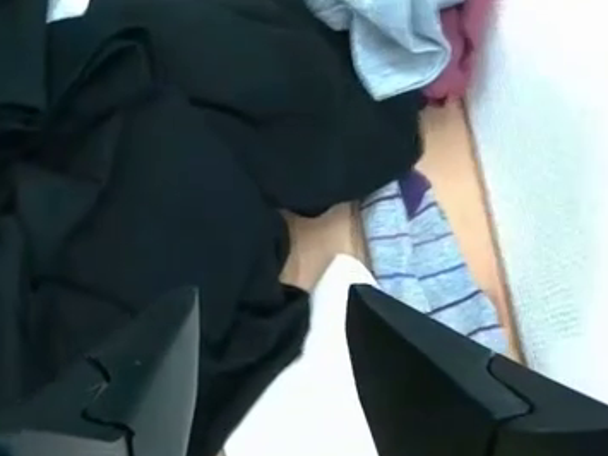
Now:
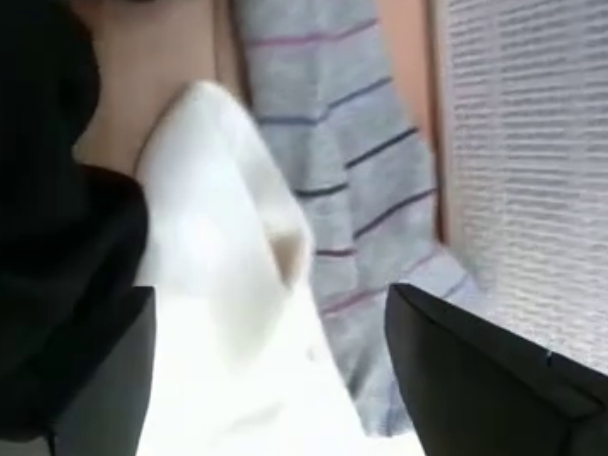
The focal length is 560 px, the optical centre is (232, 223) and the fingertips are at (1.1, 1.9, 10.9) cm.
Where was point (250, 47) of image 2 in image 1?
[369, 241]
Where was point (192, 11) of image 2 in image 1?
[340, 228]
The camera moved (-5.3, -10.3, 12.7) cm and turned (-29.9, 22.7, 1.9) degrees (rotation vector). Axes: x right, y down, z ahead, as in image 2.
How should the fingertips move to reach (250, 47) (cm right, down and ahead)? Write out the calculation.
In image 1: (369, 241)
Lens distortion: small
With the camera's turn undone = (369, 241) rotated by (29.9, -22.7, -1.9) degrees = (136, -79)
Disparity in y = -79 − 47 = -126 px
Pixels from centre = -79 − 223 = -302 px
Depth = (focal length × move down − pixels from centre × move ahead) ÷ disparity = (560 × (-10.3) − (-302) × 12.7) ÷ (-126) = (-5768 − (-3835.4)) ÷ (-126) = -1932.6 ÷ (-126) = 15.3 cm
Right of the camera = (x − centre x) × depth ÷ focal length = (250 − 232) × 15.3 ÷ 560 = 0.5 cm
Down from the camera = (y − centre y) × depth ÷ focal length = (47 − 223) × 15.3 ÷ 560 = -4.8 cm
From the fingertips = (right, down, depth) − fingertips = (0.5, -4.8, 15.3) − (1.1, 1.9, 10.9) = (-0.6, -6.7, 4.4) cm
Between the fingers? no
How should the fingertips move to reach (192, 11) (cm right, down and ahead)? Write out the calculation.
In image 1: (340, 228)
Lens distortion: small
With the camera's turn undone = (340, 228) rotated by (29.9, -22.7, -1.9) degrees = (103, -98)
Disparity in y = -98 − 11 = -109 px
Pixels from centre = -98 − 223 = -321 px
Depth = (focal length × move down − pixels from centre × move ahead) ÷ disparity = (560 × (-10.3) − (-321) × 12.7) ÷ (-109) = (-5768 − (-4076.7)) ÷ (-109) = -1691.3 ÷ (-109) = 15.5 cm
Right of the camera = (x − centre x) × depth ÷ focal length = (192 − 232) × 15.5 ÷ 560 = -1.1 cm
Down from the camera = (y − centre y) × depth ÷ focal length = (11 − 223) × 15.5 ÷ 560 = -5.9 cm
From the fingertips = (right, down, depth) − fingertips = (-1.1, -5.9, 15.5) − (1.1, 1.9, 10.9) = (-2.2, -7.8, 4.6) cm
Between the fingers? no
